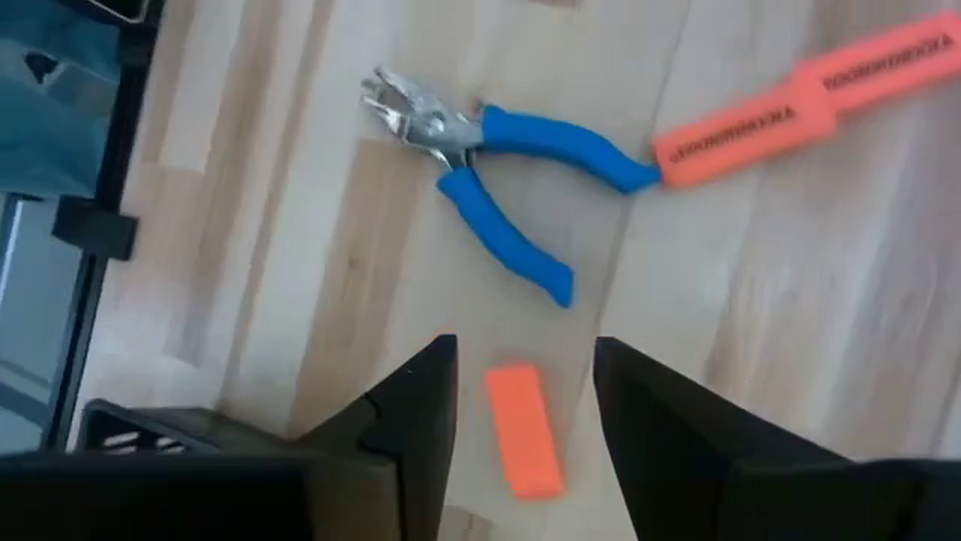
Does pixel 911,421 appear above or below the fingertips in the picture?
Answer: below
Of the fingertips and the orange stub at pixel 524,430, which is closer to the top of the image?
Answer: the fingertips
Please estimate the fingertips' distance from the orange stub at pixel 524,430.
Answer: 10.6 centimeters
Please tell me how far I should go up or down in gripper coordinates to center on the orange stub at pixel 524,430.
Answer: down: 7.8 centimeters
